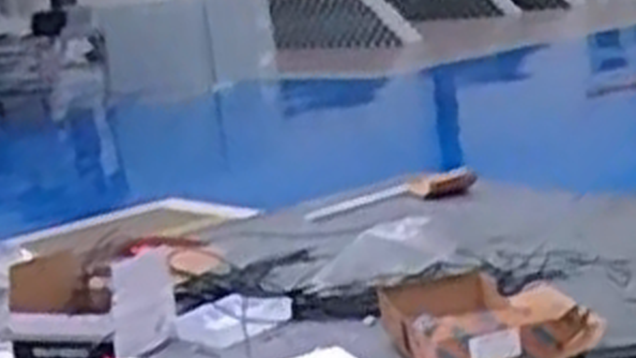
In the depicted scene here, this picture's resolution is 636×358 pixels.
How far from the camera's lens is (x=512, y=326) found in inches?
50.96

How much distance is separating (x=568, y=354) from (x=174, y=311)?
1.669ft

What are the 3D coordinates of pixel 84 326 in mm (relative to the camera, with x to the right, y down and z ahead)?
(-273, 173, 1476)

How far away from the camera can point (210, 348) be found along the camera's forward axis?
1509 millimetres

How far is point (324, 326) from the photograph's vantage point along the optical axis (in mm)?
1578

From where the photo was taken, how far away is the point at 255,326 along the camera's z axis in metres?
1.57

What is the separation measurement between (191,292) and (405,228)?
1.025 ft

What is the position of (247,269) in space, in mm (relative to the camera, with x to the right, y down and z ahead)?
(-103, 132, 1842)

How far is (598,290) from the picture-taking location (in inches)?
62.50

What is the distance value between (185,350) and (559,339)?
0.47 metres

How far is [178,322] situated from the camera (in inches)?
61.49

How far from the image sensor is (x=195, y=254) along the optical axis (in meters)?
1.69

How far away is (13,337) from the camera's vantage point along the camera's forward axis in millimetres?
1527

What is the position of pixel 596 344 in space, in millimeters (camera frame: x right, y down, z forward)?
(302, 179, 1353)

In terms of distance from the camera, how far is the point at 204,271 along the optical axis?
1712 mm
